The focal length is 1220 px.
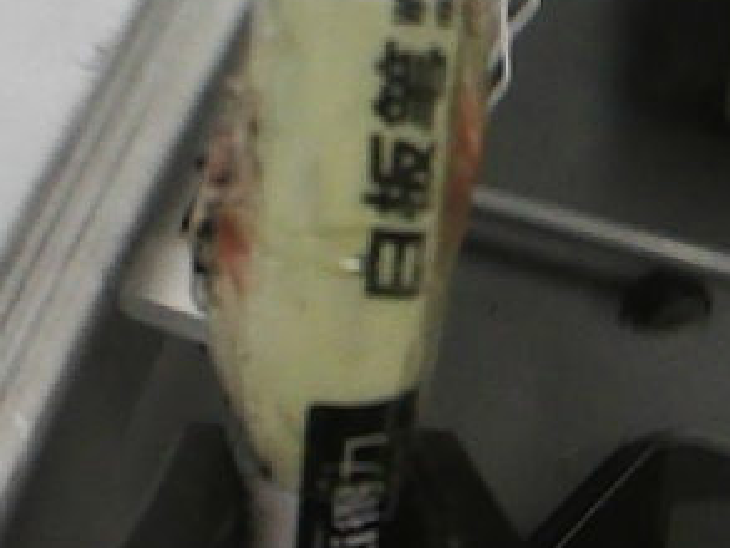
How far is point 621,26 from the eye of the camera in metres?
1.208

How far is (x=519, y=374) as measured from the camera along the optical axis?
3.485 ft

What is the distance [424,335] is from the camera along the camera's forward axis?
0.353 feet

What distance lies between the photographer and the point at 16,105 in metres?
0.189

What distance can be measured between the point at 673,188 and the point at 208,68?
0.972m

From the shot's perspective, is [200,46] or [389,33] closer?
[389,33]

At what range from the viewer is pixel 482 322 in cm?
107.9

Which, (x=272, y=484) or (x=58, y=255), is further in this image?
(x=58, y=255)

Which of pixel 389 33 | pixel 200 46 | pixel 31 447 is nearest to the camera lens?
pixel 389 33

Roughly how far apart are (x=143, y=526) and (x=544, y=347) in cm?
99.3

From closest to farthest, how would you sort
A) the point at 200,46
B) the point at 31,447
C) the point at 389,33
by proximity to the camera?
the point at 389,33
the point at 31,447
the point at 200,46

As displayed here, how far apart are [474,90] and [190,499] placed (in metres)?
0.040

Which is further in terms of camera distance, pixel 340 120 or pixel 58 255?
pixel 58 255

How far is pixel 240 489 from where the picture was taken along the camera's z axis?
0.100m

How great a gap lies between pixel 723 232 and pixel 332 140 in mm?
1066

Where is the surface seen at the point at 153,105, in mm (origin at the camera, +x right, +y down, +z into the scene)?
(-35, -28, 202)

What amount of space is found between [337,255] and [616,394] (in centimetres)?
98.6

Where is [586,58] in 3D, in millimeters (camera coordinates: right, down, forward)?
(216, -210, 1192)

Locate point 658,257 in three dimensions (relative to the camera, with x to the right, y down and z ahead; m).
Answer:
(0.257, -0.015, 1.091)

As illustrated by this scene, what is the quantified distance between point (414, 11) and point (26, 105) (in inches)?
4.44

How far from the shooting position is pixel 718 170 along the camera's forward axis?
3.732ft

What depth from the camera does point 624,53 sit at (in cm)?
119.5

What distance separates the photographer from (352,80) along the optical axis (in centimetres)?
9.4
